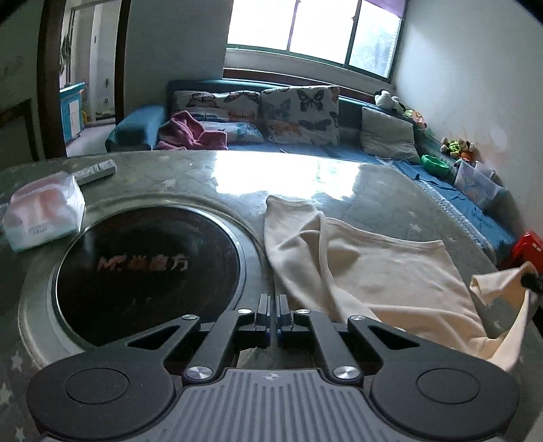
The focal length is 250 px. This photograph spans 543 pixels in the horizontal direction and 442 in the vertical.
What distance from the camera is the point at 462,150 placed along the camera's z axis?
167.3 cm

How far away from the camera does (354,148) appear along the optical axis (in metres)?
1.899

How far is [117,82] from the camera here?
53.78 inches

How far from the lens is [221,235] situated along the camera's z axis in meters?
0.317

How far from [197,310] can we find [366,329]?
18.3 cm

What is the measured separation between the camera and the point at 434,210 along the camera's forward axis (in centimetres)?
48.6

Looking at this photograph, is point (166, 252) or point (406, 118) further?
point (406, 118)

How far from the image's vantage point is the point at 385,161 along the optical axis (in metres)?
1.770

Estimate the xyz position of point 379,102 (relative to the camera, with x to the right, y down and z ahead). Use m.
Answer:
(1.021, -1.296, 1.996)

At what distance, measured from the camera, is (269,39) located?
6.622 feet

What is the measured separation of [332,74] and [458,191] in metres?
1.788

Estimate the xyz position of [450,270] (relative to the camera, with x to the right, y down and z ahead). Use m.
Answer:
(0.271, 0.049, 0.311)

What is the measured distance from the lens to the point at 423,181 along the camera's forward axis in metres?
1.569

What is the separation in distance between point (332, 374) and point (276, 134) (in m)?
1.808

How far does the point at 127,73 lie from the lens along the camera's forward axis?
1.346 m

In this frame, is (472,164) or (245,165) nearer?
(245,165)

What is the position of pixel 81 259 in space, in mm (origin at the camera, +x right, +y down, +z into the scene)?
(-231, 26, 239)

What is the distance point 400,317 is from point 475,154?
92.44 inches

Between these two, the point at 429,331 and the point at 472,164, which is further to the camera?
the point at 472,164

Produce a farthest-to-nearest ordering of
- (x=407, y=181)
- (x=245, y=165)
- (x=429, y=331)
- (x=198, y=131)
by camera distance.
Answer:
(x=198, y=131)
(x=407, y=181)
(x=245, y=165)
(x=429, y=331)

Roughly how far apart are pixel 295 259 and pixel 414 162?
214.1 centimetres

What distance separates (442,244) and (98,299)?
0.480 meters

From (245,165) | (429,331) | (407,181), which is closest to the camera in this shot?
(429,331)
